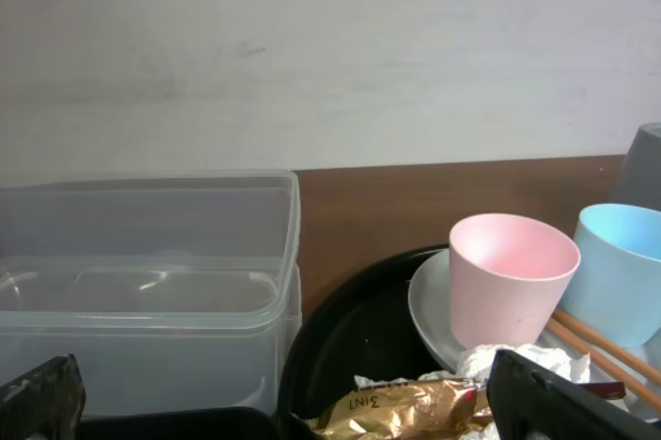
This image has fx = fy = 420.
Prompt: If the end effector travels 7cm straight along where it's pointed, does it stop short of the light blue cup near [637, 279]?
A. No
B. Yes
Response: B

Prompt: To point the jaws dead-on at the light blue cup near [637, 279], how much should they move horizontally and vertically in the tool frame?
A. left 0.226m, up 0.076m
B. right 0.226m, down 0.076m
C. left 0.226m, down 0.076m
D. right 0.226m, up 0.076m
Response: B

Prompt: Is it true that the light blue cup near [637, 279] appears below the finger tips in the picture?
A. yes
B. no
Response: B

